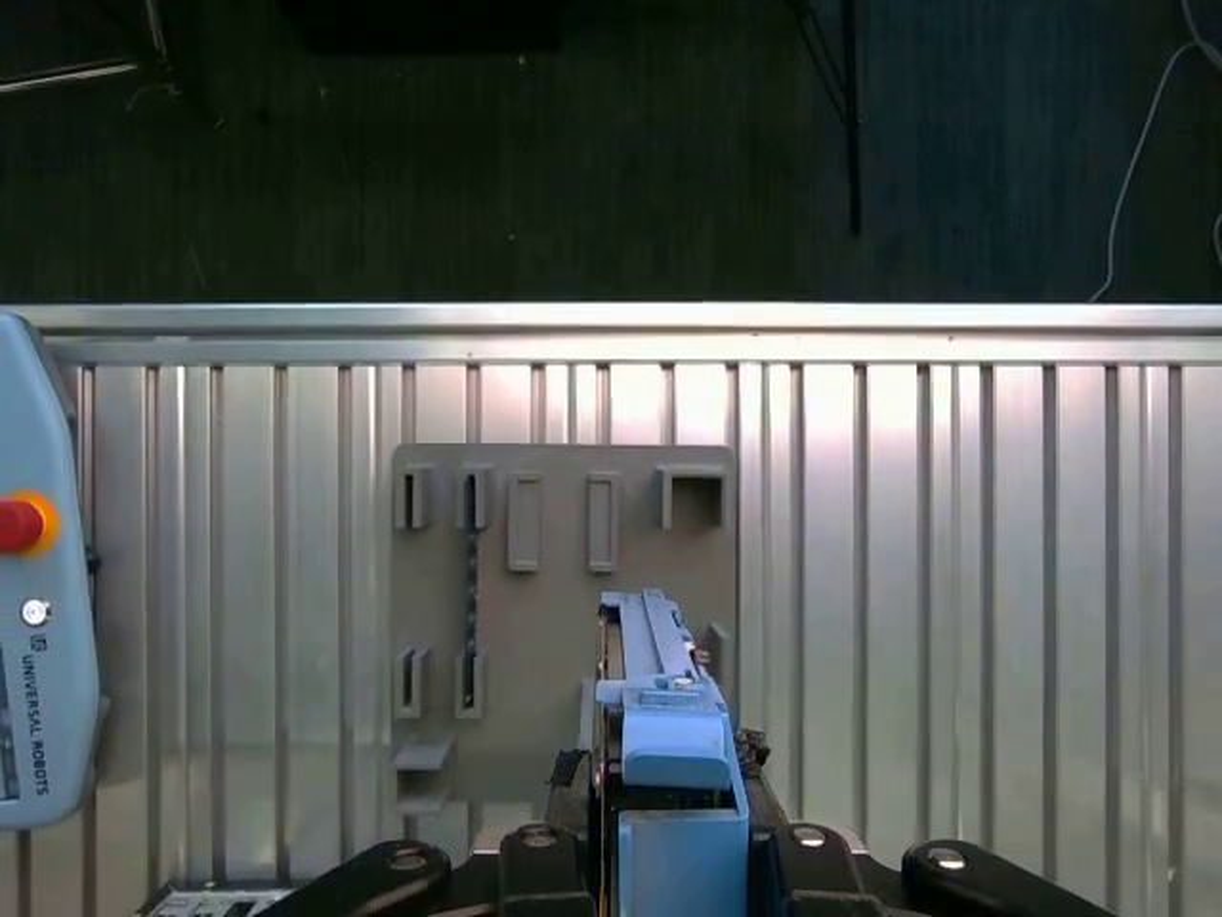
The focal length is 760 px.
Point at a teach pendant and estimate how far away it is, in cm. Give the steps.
Location: (29, 652)
Endpoints: (50, 360), (50, 824)
Span in pixels = 824 - 360 = 464 px
Real span: about 26.3 cm
Depth = focal length * real span / span in pixels = 760 * 26.3 / 464 = 43.1 cm
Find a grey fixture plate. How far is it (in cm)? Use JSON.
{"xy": [556, 537], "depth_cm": 45.2}
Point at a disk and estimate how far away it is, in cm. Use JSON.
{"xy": [659, 709], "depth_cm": 13.7}
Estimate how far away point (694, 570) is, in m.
0.456
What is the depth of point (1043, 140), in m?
1.298
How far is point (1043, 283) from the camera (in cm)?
129.4
